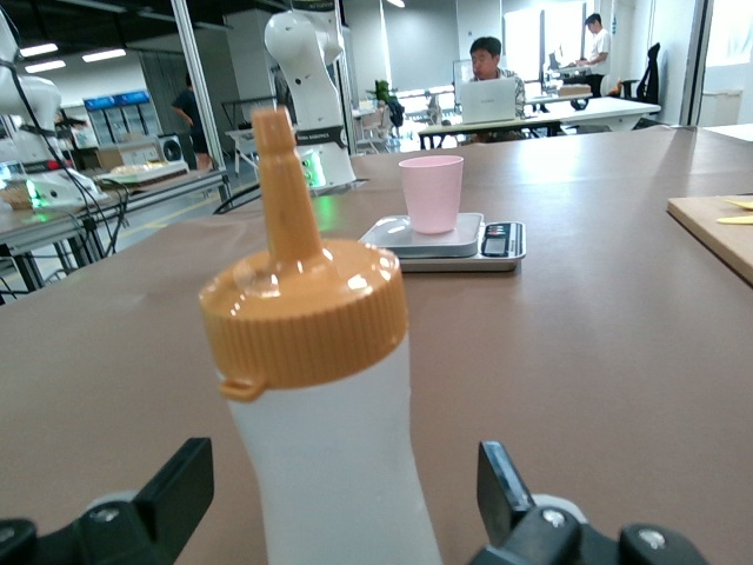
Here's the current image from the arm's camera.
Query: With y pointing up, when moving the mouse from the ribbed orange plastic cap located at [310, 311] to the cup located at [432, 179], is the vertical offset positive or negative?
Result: positive
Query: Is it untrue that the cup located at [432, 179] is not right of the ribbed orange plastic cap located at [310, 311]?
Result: yes
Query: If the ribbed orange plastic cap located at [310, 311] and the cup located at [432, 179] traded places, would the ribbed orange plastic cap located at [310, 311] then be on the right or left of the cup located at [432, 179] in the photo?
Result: right
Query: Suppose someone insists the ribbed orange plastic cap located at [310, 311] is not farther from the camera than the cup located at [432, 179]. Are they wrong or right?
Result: right
